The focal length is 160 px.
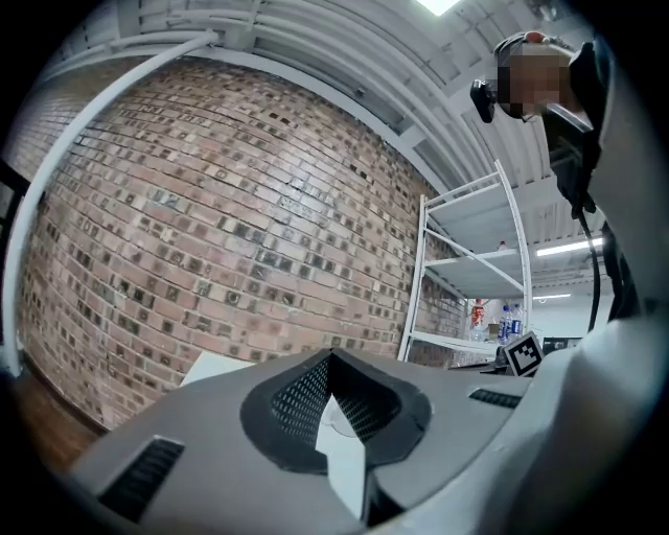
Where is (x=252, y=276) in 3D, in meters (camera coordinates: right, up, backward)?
(-0.305, -0.043, -0.547)

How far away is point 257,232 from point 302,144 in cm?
55.0

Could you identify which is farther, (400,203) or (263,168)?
(400,203)

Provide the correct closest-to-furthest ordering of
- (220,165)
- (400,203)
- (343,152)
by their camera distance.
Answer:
(220,165)
(343,152)
(400,203)

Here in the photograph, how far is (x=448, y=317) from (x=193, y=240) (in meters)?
1.79

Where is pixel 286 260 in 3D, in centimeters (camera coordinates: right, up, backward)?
(-19.1, 1.7, -61.7)

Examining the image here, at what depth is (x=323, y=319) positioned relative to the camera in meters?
0.66

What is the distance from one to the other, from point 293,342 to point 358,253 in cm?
50.6

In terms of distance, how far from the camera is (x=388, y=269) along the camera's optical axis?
0.87m

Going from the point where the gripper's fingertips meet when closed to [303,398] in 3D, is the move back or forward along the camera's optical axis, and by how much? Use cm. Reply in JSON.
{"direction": "back", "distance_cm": 4.1}

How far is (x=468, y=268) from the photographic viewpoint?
0.75 meters

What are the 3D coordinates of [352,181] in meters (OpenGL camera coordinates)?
(0.104, 0.478, -0.834)

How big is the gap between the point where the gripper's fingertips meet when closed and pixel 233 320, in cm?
55.4

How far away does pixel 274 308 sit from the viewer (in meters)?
0.57

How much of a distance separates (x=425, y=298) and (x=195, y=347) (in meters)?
1.31

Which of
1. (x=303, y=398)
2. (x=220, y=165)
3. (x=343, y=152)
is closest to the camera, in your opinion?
(x=303, y=398)

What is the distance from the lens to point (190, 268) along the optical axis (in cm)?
44.5

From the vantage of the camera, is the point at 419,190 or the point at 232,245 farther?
the point at 419,190

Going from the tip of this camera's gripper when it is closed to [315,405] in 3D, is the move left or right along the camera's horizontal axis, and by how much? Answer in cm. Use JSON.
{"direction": "left", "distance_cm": 2.0}

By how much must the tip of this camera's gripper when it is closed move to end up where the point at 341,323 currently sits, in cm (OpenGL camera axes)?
(2.3, -21.4, -58.3)

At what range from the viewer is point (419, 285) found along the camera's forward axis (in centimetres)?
89.4

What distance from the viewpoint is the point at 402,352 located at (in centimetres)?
78.9

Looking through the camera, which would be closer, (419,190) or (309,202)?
(309,202)

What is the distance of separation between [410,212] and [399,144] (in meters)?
0.71

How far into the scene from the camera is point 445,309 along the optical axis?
3.846 feet

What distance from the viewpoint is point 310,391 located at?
7.5 centimetres

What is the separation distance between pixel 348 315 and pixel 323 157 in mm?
837
